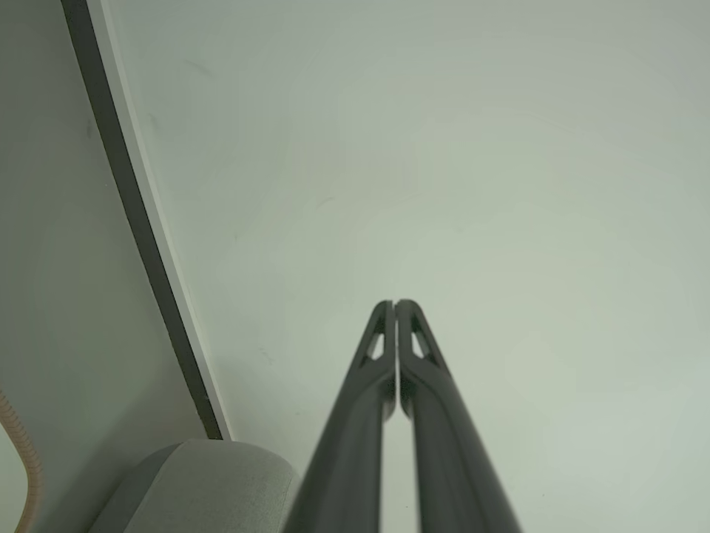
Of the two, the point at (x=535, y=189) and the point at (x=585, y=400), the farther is the point at (x=585, y=400).
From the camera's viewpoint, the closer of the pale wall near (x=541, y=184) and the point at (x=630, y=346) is the pale wall near (x=541, y=184).
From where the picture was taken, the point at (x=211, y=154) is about 636 millimeters away.
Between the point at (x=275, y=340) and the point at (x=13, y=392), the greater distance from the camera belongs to the point at (x=275, y=340).
